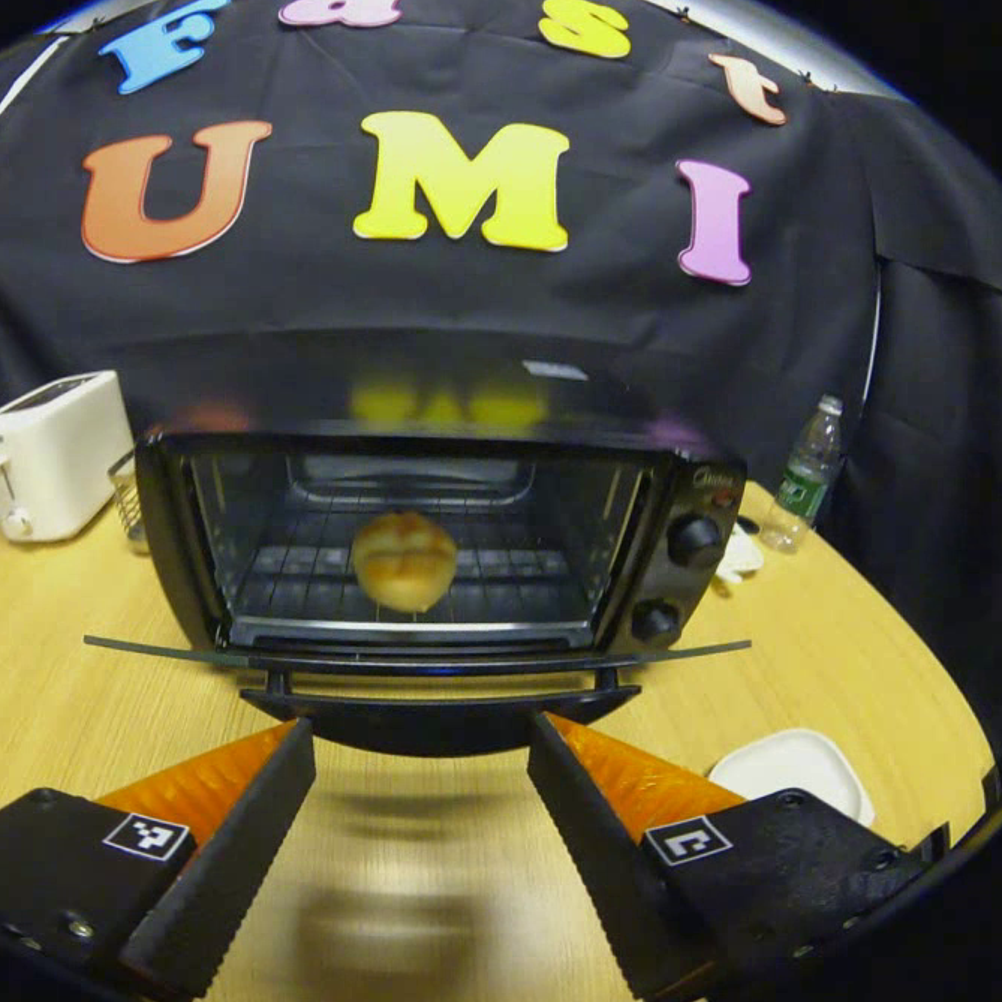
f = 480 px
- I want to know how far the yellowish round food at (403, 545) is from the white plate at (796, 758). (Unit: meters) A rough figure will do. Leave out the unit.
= 0.32
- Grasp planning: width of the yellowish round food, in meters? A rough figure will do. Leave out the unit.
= 0.06
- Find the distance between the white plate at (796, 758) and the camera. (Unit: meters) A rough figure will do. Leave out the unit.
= 0.22
